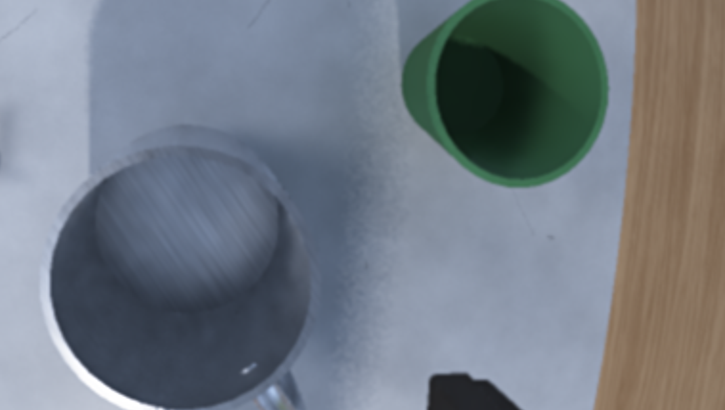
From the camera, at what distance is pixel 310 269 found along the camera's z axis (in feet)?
0.787

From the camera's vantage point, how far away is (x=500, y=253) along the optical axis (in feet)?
1.218

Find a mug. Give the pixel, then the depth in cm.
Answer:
(184, 280), 34.1 cm

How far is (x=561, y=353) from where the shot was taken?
1.267 feet

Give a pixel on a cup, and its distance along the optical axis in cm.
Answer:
(509, 87), 34.9 cm

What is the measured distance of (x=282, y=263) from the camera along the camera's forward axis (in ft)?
1.036

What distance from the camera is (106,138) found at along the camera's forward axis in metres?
0.329
